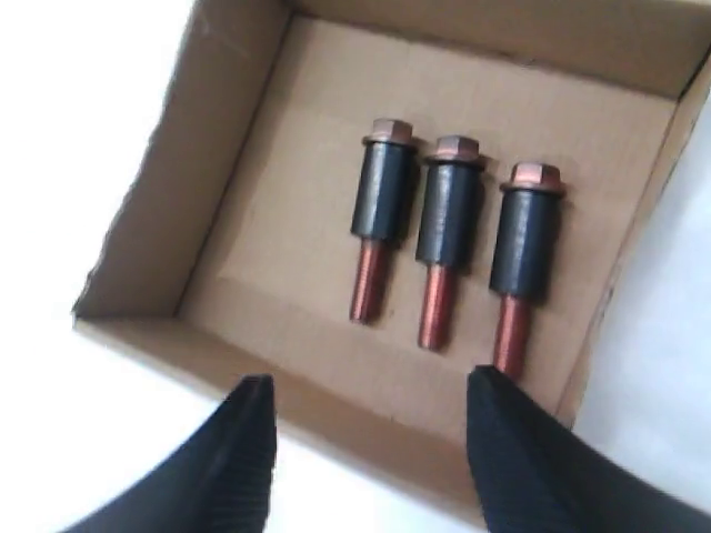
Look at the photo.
In this photo, of the cardboard box at pixel 167,189 and point 296,420, the more distant one is the cardboard box at pixel 167,189.
The camera's distance to point 637,373 comes out to 17 cm.
The image puts point 451,143 at a depth of 18 cm.
